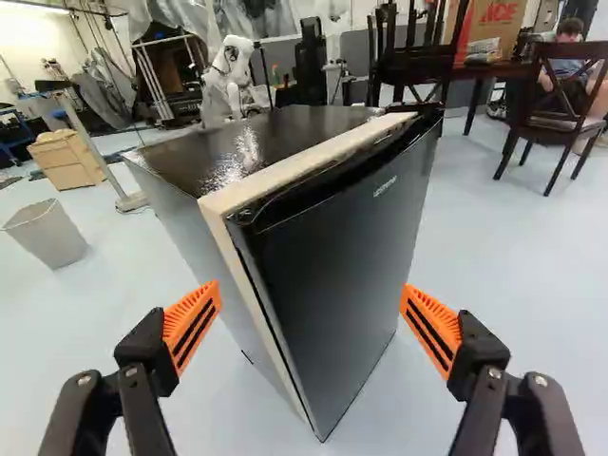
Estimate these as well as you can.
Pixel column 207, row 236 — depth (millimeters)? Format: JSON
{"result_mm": 274}
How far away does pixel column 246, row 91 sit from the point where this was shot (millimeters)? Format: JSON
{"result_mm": 2420}
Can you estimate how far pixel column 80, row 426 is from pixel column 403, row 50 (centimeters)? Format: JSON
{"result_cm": 228.1}
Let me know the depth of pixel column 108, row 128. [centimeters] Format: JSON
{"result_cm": 593.8}
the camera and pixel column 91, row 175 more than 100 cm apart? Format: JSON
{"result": true}
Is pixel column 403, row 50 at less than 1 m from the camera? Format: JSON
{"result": false}
